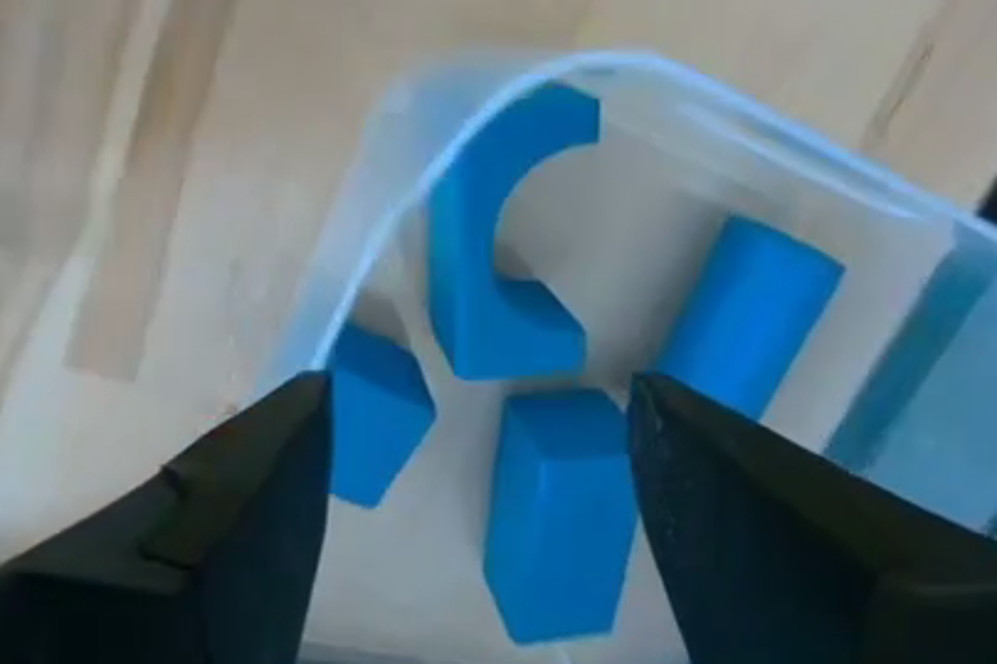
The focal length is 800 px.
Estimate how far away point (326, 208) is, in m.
0.191
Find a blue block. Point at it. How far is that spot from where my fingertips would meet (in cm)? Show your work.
Where the fingertips would meet: at (494, 413), depth ≈ 11.0 cm
Blue block: at (566, 517), depth ≈ 19.8 cm
Forward = object depth − fingertip depth = 19.8 − 11.0 = 8.8 cm
Right of the fingertips ≈ 2.6 cm
Down from the fingertips ≈ 4.1 cm
Straight-line distance = √(forward² + right² + down²) = √(8.8² + 2.6² + 4.1²) = 10.1 cm
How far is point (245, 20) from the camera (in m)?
0.171
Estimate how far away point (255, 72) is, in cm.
17.6
